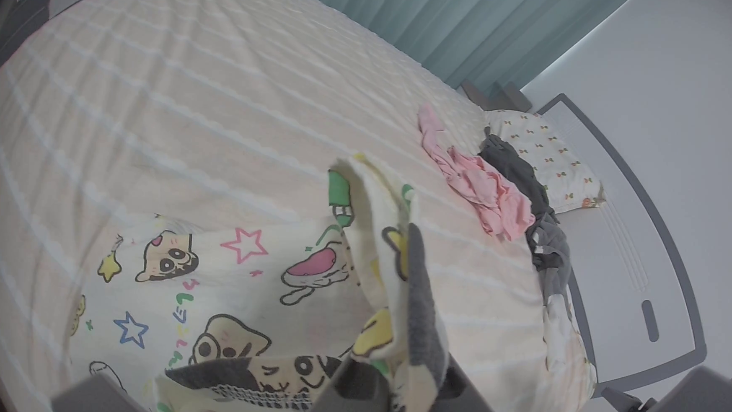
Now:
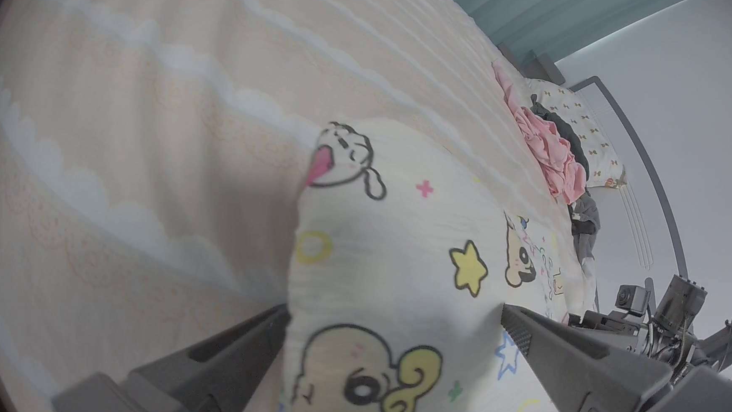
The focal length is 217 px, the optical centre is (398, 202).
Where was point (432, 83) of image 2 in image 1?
[268, 161]
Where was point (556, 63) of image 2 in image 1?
[521, 89]
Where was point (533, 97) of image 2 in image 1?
[487, 129]
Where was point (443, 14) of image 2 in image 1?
[355, 72]
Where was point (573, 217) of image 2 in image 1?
[536, 251]
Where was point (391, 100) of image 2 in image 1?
[203, 192]
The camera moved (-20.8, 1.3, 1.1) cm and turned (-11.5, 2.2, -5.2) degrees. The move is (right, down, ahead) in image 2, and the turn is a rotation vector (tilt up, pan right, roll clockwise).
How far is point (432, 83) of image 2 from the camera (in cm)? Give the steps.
Match in image 1: (268, 161)
Lens distortion: too large to triangulate
Depth by eye ≈ 22.0 cm
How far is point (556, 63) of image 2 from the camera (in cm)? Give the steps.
Match in image 1: (521, 89)
Lens distortion: too large to triangulate
Depth by eye ≈ 121.6 cm
